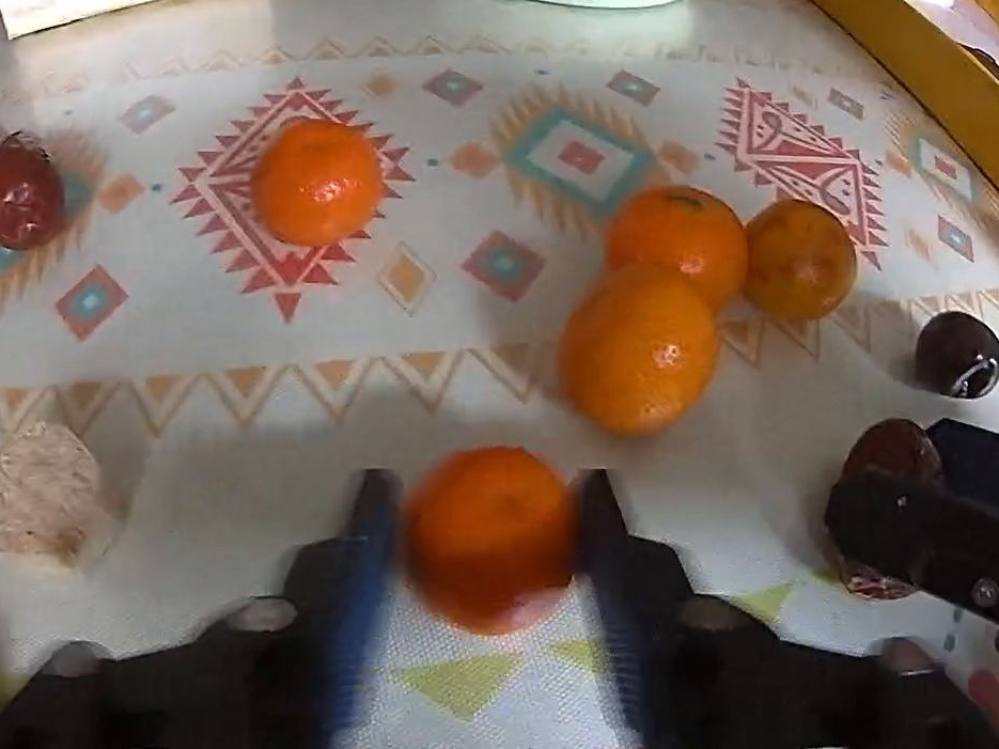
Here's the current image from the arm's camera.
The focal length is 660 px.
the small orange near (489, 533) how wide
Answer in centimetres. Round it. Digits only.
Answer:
3
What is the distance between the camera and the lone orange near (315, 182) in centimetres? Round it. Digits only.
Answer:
16
